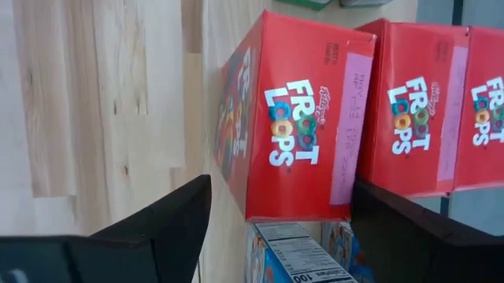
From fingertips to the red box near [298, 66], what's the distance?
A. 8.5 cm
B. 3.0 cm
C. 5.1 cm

C

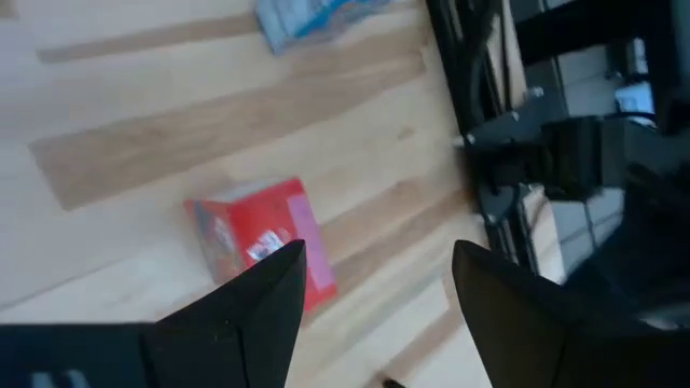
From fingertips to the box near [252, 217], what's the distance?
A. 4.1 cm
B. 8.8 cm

B

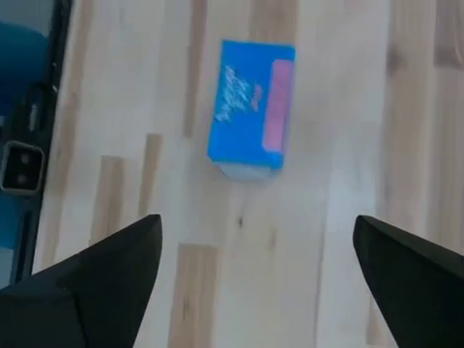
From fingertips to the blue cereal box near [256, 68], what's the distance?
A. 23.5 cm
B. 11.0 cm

B

